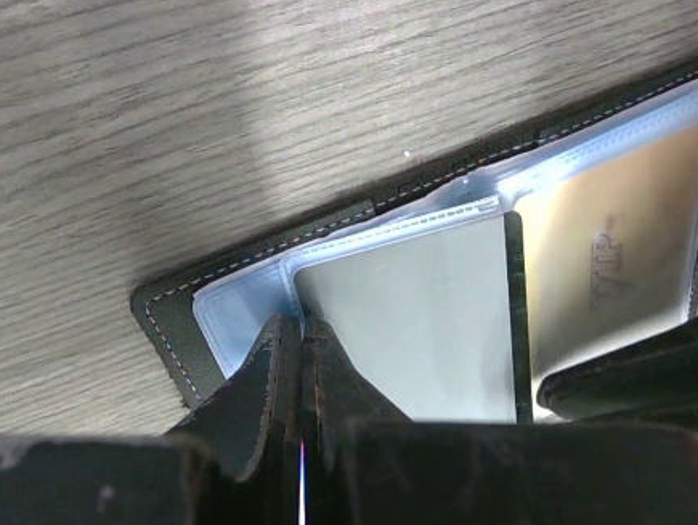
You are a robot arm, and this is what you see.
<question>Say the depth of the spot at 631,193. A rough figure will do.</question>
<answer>The camera is 17 centimeters from the spot at 631,193.</answer>
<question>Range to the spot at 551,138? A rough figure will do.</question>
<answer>15 centimeters or so.</answer>
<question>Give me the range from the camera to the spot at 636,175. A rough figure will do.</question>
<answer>Close to 16 centimeters.</answer>
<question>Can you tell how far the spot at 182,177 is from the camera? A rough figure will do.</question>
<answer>Looks like 13 centimeters.</answer>
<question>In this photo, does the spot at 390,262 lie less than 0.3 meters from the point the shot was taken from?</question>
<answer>Yep</answer>
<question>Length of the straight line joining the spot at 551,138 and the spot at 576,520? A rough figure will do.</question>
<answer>Close to 13 centimeters.</answer>
